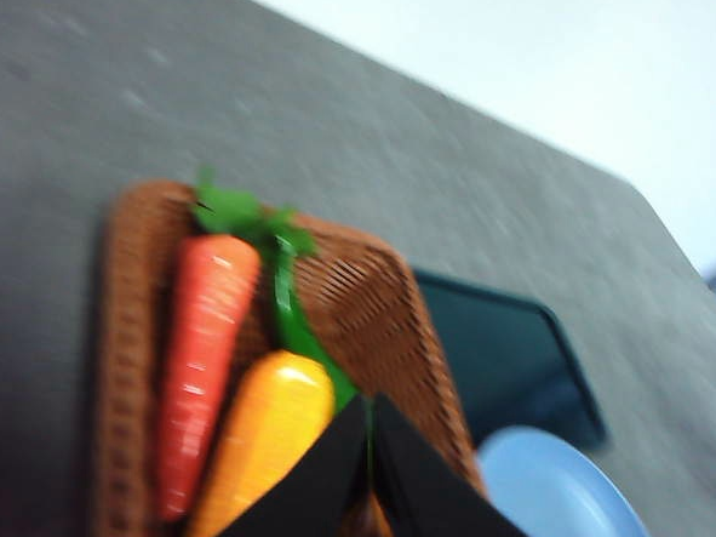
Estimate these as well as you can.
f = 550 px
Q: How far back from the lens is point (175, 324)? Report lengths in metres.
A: 0.282
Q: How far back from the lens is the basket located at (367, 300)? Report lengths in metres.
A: 0.388
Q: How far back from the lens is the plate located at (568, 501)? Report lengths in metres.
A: 0.425
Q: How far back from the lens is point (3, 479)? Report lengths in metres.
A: 0.239
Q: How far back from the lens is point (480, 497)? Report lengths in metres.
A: 0.080
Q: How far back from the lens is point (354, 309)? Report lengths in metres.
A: 0.391
